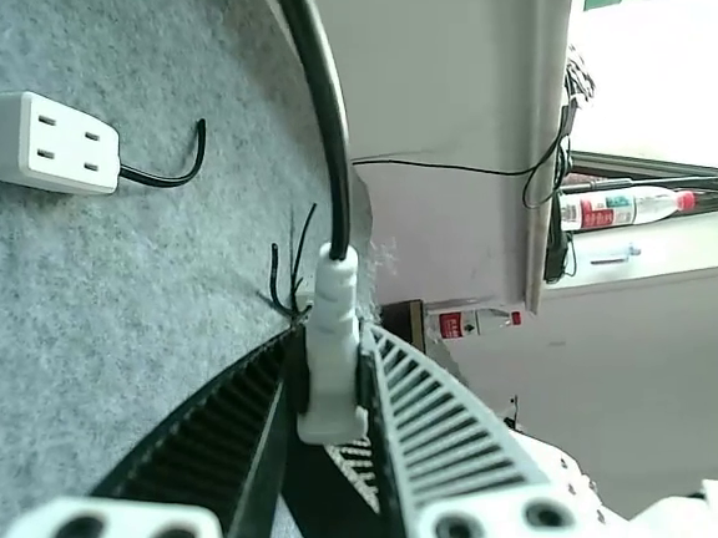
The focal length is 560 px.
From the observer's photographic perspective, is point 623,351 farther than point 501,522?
Yes

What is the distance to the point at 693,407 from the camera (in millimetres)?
1342

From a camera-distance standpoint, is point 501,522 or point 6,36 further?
point 6,36

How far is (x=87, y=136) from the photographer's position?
0.21 meters

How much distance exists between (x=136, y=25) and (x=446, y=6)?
1.255 feet

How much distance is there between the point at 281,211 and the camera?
1.447ft

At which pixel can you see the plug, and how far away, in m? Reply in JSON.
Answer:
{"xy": [330, 339], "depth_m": 0.122}

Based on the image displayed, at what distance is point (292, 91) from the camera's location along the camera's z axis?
508 mm

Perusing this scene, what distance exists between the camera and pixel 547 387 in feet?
4.54

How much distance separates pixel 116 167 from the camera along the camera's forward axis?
22.9 centimetres

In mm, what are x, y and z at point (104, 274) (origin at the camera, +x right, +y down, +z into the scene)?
(-106, 2, 233)

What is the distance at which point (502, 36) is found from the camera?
24.04 inches

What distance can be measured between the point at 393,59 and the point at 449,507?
2.037 ft

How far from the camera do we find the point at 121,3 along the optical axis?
269mm

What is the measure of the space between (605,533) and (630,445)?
1.54 m

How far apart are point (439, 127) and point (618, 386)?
3.039 ft

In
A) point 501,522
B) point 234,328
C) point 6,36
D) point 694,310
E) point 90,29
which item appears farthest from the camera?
point 694,310

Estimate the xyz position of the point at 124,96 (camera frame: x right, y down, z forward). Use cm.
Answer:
(-11.0, -8.1, 26.2)
